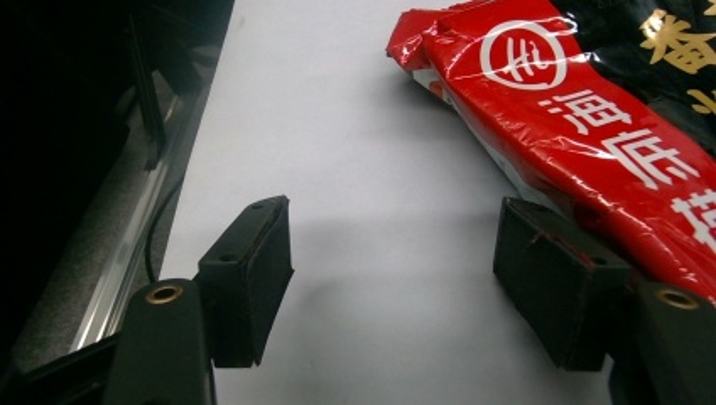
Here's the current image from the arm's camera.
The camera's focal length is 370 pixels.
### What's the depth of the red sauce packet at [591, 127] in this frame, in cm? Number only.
9.4

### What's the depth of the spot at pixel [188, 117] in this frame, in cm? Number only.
119.1

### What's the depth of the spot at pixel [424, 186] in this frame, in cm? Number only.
13.2

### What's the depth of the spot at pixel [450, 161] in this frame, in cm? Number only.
13.5

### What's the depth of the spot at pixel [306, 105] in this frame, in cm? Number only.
16.6

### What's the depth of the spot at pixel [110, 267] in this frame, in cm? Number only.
91.3

